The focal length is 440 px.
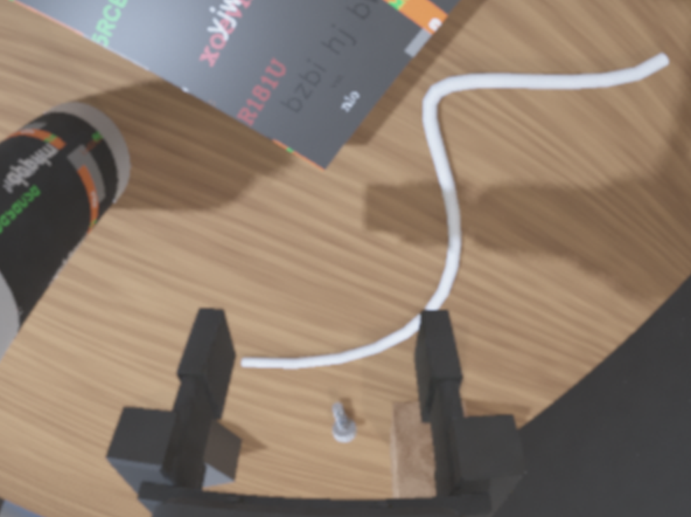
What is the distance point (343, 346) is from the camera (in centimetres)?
29.4

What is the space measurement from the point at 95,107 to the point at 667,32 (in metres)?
0.296

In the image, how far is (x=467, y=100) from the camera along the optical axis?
0.640 ft

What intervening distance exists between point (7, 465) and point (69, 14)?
2.207 ft

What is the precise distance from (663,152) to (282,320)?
0.841ft

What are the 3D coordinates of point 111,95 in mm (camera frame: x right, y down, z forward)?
(-117, -83, 191)

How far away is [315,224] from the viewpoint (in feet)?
0.778

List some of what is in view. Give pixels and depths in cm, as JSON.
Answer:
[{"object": "cube", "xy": [221, 454], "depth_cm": 33.8}, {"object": "bolt", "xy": [343, 427], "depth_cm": 33.1}]

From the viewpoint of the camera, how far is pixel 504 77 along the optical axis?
0.596 ft

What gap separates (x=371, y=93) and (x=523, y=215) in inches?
4.66

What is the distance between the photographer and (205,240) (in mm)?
243

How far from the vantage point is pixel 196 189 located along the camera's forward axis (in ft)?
0.735

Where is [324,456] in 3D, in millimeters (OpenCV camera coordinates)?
(-19, 186, 387)

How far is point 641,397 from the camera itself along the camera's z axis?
53.3 cm

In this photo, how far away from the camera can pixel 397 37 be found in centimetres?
15.1
